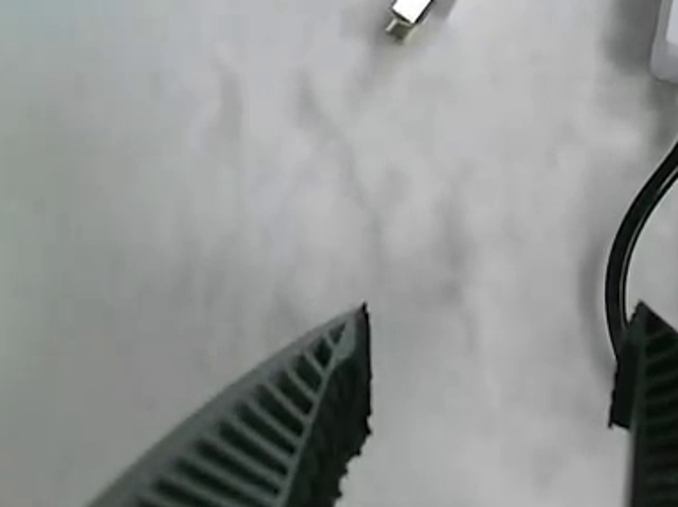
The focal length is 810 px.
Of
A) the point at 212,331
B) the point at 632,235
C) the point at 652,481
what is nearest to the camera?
the point at 652,481

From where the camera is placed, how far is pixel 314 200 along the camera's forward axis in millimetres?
175

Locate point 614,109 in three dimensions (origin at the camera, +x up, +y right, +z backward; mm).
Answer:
(30, 57, -164)

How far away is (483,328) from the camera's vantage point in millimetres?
163

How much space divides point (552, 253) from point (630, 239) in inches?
0.62

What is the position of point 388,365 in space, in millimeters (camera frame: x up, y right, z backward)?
(-23, 10, -166)

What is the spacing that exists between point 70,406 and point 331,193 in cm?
7.1

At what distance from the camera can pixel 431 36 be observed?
175mm

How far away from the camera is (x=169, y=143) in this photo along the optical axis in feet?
0.604

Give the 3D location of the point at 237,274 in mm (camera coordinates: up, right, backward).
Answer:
(-4, -22, -176)

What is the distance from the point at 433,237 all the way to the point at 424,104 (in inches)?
1.16

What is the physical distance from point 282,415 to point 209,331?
0.244 feet

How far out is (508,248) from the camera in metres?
0.165

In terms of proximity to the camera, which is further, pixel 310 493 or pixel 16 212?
pixel 16 212

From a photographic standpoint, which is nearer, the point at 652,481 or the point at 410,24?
the point at 652,481

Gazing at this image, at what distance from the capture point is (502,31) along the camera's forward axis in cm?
17.1

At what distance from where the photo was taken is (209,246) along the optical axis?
0.179m

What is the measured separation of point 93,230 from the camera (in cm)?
18.5

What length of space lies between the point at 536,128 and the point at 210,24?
0.079m

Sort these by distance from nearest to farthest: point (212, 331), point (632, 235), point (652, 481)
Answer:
point (652, 481)
point (632, 235)
point (212, 331)

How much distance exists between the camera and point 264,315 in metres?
0.174

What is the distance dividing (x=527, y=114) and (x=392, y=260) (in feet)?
0.138

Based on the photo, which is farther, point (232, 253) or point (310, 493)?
point (232, 253)
